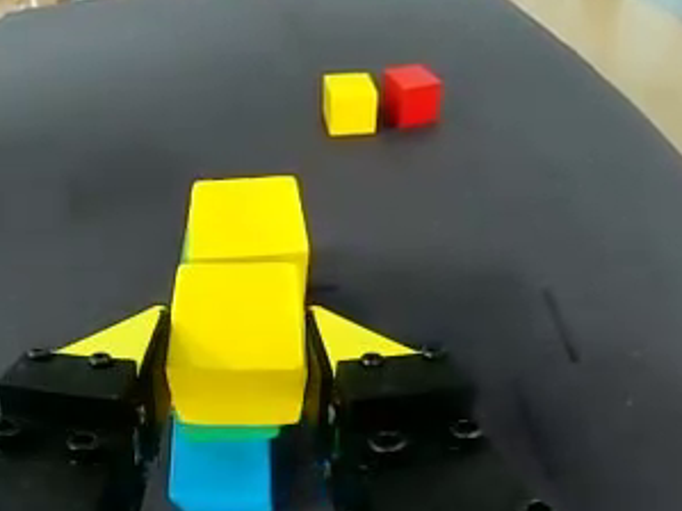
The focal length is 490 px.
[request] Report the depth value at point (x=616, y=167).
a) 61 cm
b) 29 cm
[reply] b)
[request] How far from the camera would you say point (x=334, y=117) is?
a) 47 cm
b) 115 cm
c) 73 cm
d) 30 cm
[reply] d)
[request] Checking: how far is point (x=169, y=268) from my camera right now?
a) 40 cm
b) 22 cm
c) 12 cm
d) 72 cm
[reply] b)
